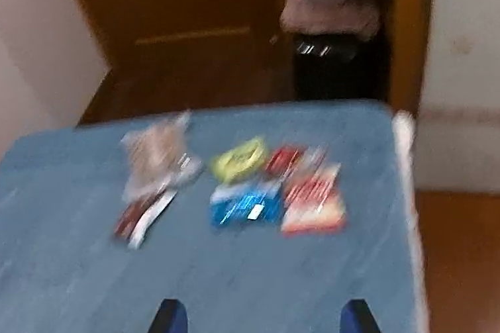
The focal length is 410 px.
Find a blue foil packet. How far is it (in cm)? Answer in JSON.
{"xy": [234, 203], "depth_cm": 47.9}
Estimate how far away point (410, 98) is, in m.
0.909
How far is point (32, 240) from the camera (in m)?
0.515
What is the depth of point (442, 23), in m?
0.735
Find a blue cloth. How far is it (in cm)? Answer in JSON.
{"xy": [46, 292], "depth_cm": 46.5}
